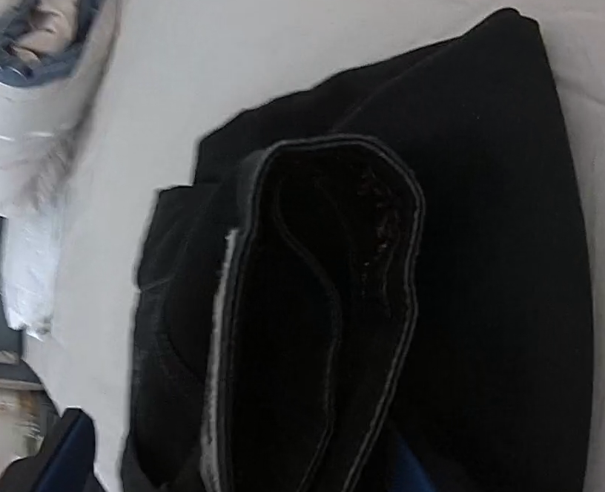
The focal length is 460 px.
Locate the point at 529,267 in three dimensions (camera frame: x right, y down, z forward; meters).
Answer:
(0.054, 0.004, 0.099)

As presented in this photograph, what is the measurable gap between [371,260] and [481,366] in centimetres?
3.9

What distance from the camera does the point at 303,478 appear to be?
0.082 meters

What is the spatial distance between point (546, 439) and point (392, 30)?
156mm

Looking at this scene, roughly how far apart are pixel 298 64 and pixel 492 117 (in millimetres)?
143

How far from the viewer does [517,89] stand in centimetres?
10.3

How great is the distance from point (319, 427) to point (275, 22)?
0.237 metres

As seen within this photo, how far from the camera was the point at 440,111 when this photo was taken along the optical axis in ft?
0.388

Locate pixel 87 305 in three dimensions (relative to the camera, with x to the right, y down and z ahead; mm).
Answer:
(-299, 80, 582)

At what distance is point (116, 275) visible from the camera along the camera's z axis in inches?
18.35

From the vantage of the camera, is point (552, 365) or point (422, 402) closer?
point (552, 365)

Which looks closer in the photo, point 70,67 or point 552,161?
point 552,161

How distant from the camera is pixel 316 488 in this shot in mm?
85

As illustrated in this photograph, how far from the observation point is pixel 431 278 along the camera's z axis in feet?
0.392

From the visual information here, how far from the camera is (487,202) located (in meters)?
0.108

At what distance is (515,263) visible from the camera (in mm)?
102

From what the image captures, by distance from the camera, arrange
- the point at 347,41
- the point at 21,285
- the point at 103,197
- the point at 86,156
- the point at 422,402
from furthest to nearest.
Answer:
the point at 21,285
the point at 86,156
the point at 103,197
the point at 347,41
the point at 422,402
